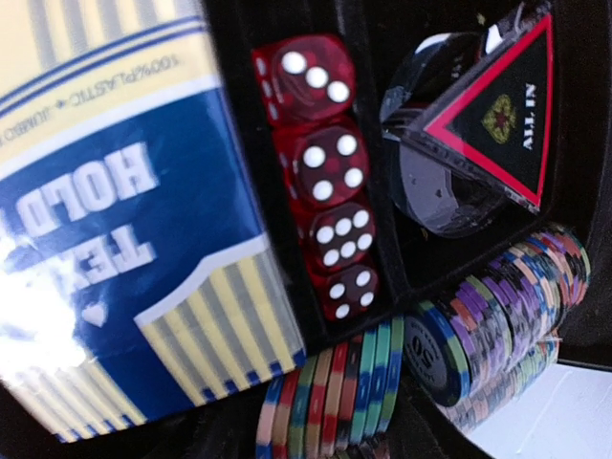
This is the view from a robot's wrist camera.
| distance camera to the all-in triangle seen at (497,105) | 6.5cm. |
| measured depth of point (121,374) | 5.1cm. |
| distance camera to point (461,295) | 8.3cm. |
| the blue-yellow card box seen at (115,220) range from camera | 4.3cm. |
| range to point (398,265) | 7.9cm. |
